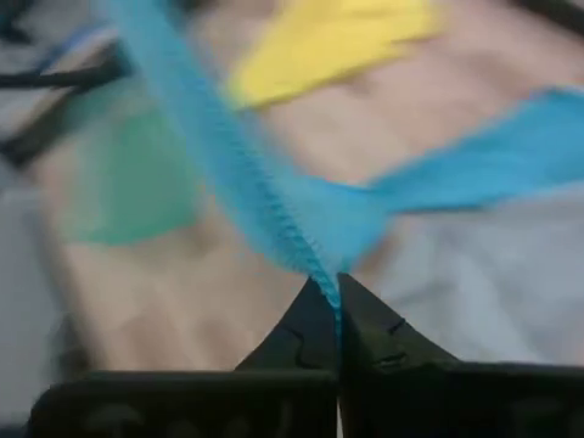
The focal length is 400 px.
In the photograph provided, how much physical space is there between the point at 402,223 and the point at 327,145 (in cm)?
14.7

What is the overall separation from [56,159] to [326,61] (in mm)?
509

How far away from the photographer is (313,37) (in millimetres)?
592

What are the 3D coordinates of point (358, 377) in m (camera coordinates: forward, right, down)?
(0.072, 0.012, 0.029)

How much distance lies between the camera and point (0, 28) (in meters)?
0.88

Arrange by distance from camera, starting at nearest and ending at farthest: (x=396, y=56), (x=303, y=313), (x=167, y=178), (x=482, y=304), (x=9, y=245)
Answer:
1. (x=303, y=313)
2. (x=482, y=304)
3. (x=396, y=56)
4. (x=167, y=178)
5. (x=9, y=245)

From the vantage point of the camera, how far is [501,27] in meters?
0.50

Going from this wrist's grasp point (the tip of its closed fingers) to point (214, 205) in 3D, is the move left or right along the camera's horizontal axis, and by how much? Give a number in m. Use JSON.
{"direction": "left", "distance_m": 0.117}

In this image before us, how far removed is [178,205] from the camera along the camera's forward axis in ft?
1.87

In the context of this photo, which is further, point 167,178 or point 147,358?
point 167,178

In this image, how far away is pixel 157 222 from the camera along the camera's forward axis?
1.880 feet

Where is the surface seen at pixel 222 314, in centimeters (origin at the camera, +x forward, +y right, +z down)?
(49.0, -8.8, 11.9)

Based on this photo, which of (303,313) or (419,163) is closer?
(303,313)

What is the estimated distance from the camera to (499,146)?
17.30 inches

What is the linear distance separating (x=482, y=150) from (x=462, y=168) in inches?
1.22

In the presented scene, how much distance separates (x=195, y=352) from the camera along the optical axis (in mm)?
484

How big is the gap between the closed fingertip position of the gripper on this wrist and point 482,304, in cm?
35.0

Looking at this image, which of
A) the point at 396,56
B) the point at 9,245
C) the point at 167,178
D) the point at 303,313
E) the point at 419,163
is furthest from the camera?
the point at 9,245

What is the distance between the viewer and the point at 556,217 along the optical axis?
1.284 ft

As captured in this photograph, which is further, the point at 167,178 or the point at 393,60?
the point at 167,178

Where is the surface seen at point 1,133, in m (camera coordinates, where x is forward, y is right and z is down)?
(0.708, -0.534, -0.158)

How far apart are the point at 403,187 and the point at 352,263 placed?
10.6 cm

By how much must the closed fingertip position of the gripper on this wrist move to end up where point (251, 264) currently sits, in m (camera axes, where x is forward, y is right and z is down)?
(0.392, -0.060, 0.039)

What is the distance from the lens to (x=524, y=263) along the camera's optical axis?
391 millimetres

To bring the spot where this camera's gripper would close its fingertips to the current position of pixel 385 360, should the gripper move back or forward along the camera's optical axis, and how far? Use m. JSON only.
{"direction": "back", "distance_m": 0.048}

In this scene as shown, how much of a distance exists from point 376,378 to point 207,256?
1.585 ft

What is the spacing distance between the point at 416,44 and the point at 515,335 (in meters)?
0.38
